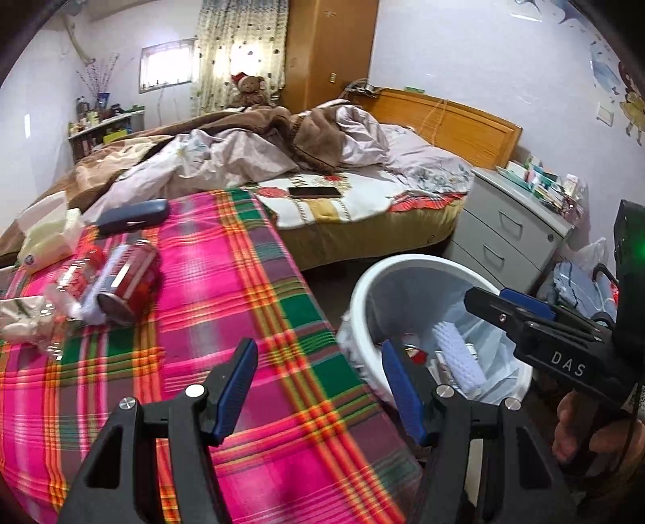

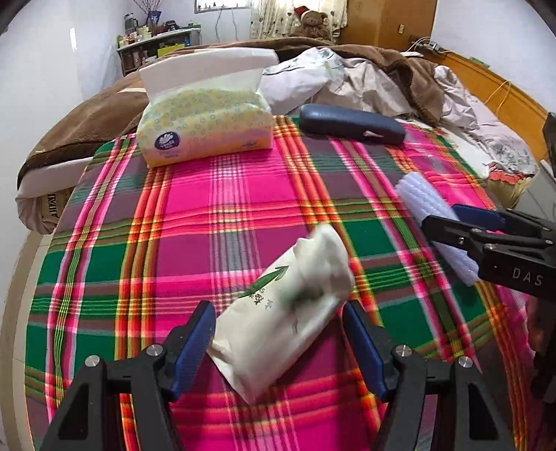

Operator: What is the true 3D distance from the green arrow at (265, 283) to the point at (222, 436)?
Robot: 0.088 meters
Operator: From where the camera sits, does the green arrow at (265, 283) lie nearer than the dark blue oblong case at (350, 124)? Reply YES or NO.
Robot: YES
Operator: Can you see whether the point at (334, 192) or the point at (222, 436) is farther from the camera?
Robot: the point at (334, 192)
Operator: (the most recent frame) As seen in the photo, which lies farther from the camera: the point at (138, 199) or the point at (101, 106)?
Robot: the point at (101, 106)
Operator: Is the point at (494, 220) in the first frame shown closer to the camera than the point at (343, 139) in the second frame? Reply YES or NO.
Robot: NO
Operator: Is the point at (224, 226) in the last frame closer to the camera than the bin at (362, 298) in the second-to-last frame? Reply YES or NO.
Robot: YES
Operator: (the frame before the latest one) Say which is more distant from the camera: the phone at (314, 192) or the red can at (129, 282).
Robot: the phone
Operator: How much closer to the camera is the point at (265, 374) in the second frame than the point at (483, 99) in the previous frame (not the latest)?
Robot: 0.734 meters
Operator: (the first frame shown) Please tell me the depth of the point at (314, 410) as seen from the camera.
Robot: 0.172 meters
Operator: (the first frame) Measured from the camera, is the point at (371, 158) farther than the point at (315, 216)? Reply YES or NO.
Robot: YES
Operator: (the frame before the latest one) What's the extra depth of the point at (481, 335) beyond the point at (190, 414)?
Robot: 0.239 meters
